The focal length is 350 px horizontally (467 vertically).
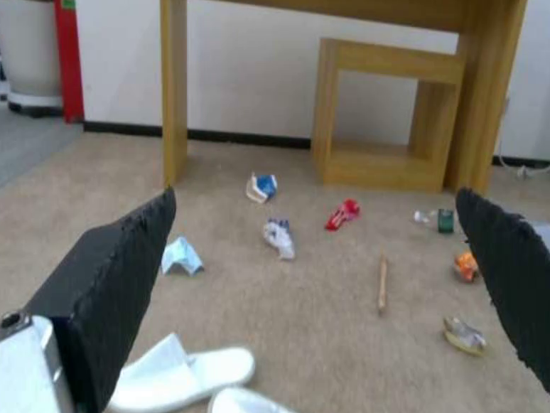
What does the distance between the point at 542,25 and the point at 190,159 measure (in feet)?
6.732

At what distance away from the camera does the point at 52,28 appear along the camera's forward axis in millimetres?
1885

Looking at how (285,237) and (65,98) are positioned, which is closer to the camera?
(285,237)

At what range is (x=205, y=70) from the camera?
182.4cm

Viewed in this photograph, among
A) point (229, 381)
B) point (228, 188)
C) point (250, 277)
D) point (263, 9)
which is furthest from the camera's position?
point (263, 9)

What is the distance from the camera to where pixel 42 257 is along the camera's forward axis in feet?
3.016

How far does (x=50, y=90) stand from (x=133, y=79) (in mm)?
557

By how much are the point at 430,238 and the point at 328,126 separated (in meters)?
0.541

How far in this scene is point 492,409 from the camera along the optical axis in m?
0.639

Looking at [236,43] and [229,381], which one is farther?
[236,43]

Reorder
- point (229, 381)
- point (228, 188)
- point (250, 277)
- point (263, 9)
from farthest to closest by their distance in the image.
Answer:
point (263, 9) → point (228, 188) → point (250, 277) → point (229, 381)

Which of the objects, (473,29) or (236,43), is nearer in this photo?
(473,29)

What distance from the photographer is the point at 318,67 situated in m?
1.684

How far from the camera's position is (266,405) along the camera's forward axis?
580 mm

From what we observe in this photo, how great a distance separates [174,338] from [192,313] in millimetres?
161

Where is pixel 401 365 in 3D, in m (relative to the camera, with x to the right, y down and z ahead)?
(0.268, 0.252, 0.711)

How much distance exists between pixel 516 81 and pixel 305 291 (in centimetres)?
187.5

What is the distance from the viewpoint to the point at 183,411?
1.952 ft

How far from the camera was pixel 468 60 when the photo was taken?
1502 mm

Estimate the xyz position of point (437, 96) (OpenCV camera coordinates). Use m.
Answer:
(0.773, -0.394, 1.580)

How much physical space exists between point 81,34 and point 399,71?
154.3 centimetres

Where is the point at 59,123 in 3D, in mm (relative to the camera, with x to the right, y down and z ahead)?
(-1198, -348, 1933)

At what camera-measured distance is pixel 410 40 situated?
6.094 ft
